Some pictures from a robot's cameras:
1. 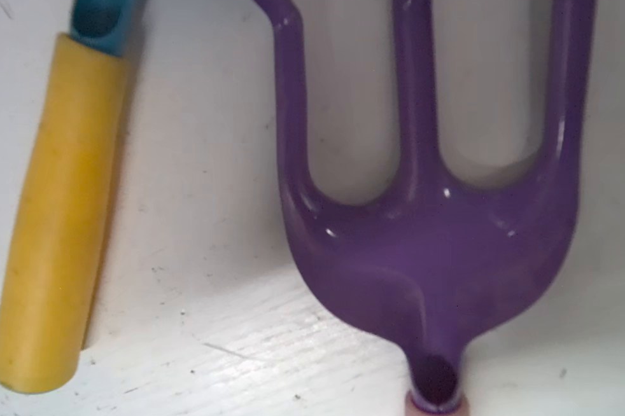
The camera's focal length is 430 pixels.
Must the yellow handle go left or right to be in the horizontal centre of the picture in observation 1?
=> right
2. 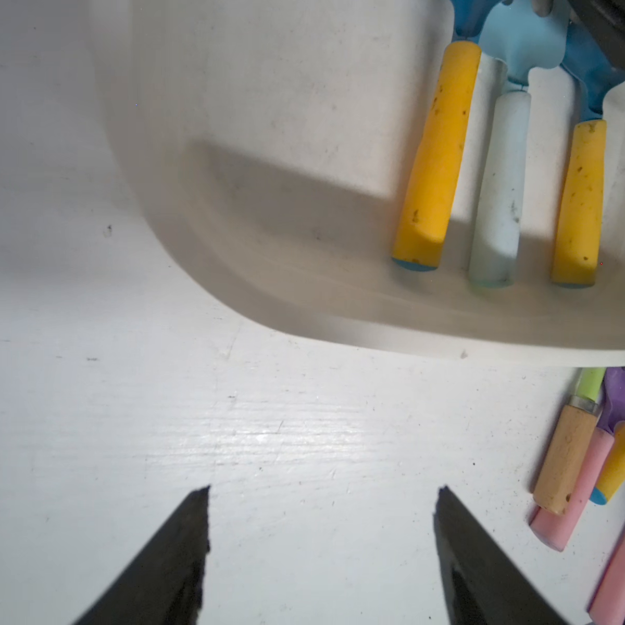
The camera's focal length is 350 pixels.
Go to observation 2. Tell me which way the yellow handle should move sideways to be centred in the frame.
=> left
